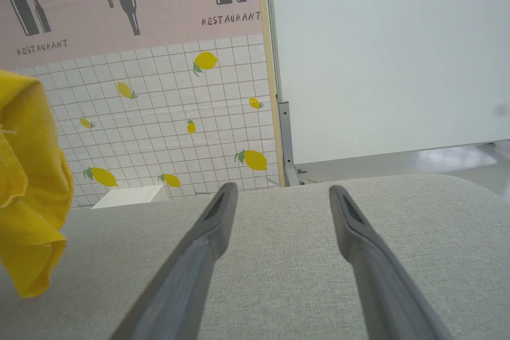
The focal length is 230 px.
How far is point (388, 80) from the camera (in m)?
0.916
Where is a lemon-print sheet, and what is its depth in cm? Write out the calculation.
Location: (162, 111)
Edge pixels: (139, 49), (154, 185)
Size in pixels = sqrt((154 - 139)**2 + (185 - 49)**2) = 137 px
Actual size ~ 46.7 cm
Distance from the camera = focal length * actual size / size in pixels = 230 * 46.7 / 137 = 78.4 cm
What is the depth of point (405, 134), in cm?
101.9
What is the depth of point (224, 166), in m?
0.865
